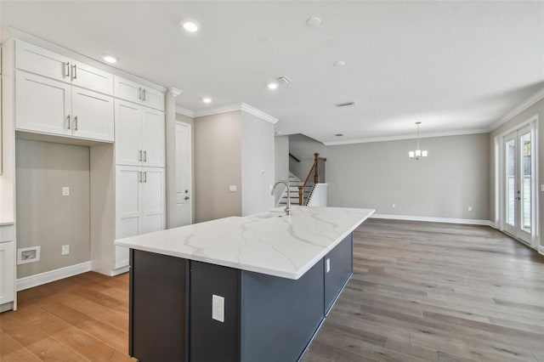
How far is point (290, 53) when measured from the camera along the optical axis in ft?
9.16

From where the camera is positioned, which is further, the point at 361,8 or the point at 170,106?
the point at 170,106

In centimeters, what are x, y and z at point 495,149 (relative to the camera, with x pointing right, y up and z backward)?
(563, 78, -632)

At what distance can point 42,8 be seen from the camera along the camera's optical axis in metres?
2.10

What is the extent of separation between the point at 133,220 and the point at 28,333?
5.03 ft

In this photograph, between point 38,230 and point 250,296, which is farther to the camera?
point 38,230

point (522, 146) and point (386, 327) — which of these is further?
point (522, 146)

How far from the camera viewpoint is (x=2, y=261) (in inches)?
91.9

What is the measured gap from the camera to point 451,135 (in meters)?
7.30

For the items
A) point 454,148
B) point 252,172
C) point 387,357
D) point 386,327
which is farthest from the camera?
point 454,148

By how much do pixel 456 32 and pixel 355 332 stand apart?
287 centimetres

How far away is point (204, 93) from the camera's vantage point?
13.3 feet

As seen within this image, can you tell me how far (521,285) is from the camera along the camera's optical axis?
2949 millimetres

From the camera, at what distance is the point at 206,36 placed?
2484 millimetres

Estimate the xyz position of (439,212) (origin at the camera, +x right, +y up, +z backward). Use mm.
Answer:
(4963, -917, -7430)

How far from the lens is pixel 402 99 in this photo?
14.4ft

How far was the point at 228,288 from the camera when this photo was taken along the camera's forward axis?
1.24 metres

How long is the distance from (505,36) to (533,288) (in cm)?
275

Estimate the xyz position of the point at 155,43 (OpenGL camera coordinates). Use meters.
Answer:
(-1.21, 1.43, -2.62)

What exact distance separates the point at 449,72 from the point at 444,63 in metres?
0.37

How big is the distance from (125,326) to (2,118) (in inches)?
93.7

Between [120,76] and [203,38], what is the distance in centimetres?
149

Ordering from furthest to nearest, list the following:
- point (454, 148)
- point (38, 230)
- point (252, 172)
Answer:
1. point (454, 148)
2. point (252, 172)
3. point (38, 230)
